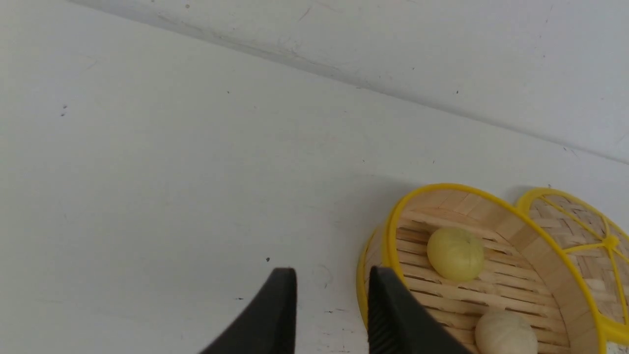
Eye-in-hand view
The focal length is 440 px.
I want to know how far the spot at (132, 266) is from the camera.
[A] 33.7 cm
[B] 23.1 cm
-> A
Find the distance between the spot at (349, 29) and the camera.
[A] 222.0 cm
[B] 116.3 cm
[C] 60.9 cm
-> C
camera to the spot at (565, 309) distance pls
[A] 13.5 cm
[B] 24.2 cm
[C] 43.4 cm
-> C
